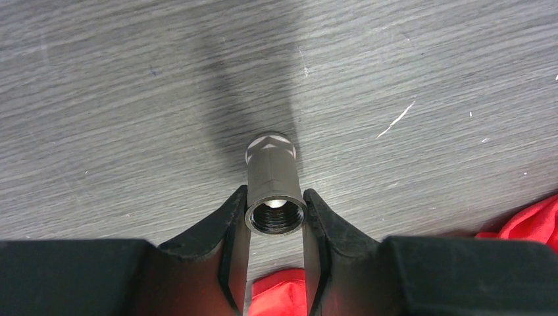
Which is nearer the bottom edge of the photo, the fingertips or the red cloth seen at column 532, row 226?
The red cloth seen at column 532, row 226.

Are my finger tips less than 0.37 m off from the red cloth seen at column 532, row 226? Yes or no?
Yes.

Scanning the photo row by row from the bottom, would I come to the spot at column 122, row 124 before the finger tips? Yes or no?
No.

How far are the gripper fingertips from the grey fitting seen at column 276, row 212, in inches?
0.8

